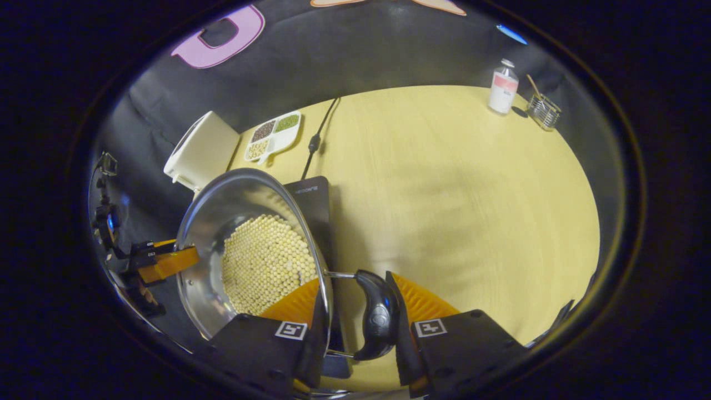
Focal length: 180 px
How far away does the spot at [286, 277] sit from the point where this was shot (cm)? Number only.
17.8
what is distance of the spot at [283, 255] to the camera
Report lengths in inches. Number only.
7.6
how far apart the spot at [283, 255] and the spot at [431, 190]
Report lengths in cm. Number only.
23.0
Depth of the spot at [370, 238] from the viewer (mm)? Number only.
247
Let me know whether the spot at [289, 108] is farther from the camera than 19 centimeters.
Yes.
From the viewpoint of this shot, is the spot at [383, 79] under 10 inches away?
No.
